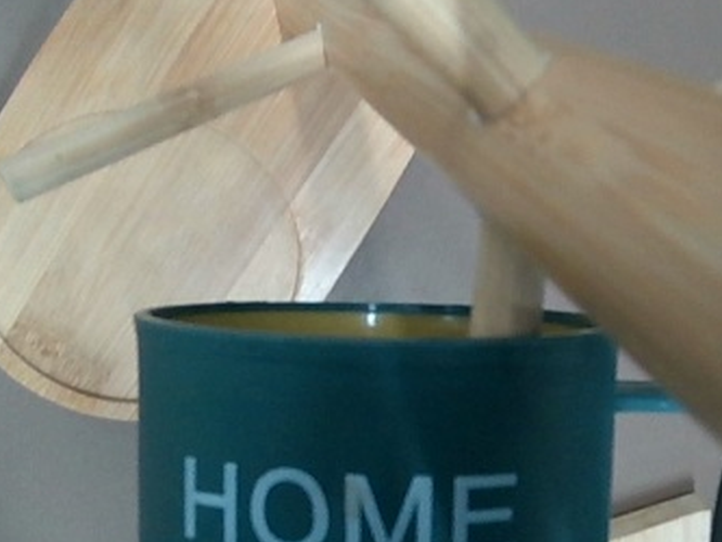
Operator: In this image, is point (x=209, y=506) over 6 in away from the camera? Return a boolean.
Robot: false
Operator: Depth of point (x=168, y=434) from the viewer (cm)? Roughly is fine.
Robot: 12 cm
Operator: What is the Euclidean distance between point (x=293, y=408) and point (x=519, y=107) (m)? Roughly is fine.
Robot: 0.05 m
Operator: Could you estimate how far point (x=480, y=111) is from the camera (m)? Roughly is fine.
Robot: 0.09 m
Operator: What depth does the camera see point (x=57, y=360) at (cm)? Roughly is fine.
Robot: 34 cm
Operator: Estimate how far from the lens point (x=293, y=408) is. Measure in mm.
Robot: 106 mm
